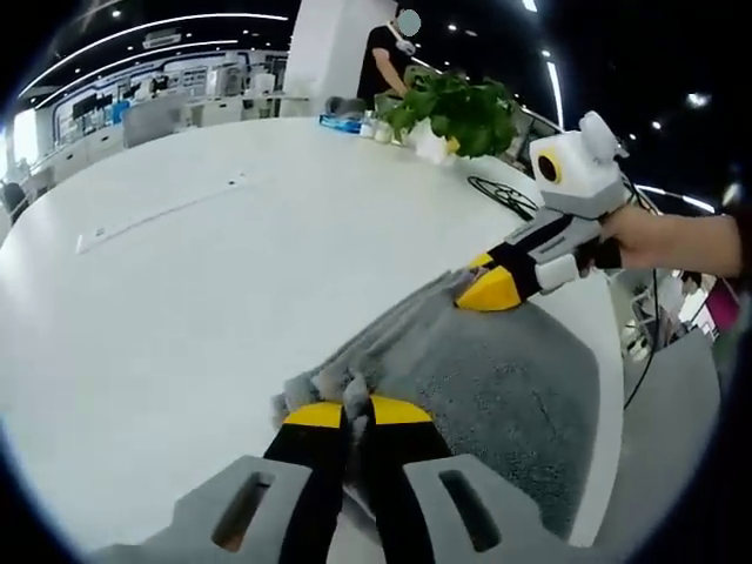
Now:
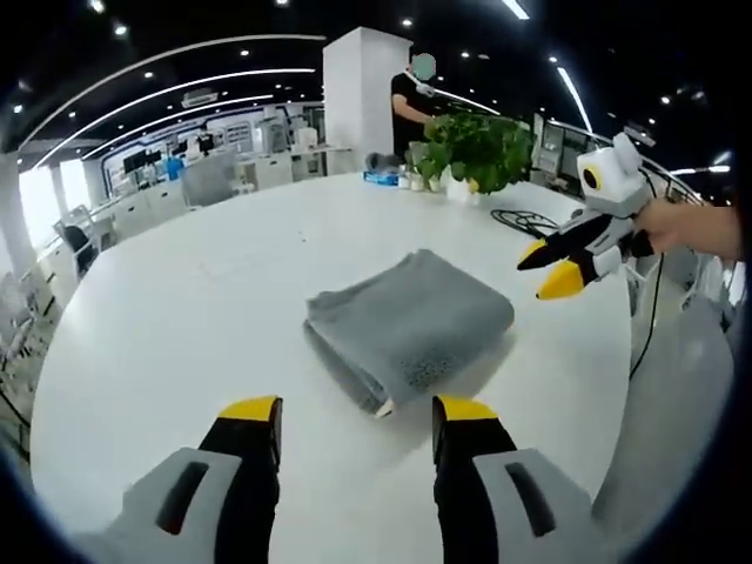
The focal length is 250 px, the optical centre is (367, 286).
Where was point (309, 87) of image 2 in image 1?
[277, 36]
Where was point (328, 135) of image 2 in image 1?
[286, 84]
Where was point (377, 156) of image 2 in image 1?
[339, 100]
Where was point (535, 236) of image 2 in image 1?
[517, 214]
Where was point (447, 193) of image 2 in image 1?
[416, 149]
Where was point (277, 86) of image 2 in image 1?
[245, 31]
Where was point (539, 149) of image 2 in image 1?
hidden
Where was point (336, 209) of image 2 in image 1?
[282, 150]
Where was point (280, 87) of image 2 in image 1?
[247, 33]
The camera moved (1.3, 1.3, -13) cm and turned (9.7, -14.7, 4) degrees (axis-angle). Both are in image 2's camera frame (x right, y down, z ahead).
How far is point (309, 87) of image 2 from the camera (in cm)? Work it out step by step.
Match in image 1: (277, 36)
Lens distortion: too large to triangulate
Estimated depth ≈ 469.1 cm
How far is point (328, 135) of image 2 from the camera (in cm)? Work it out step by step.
Match in image 1: (286, 84)
Lens distortion: too large to triangulate
Estimated depth ≈ 332.1 cm
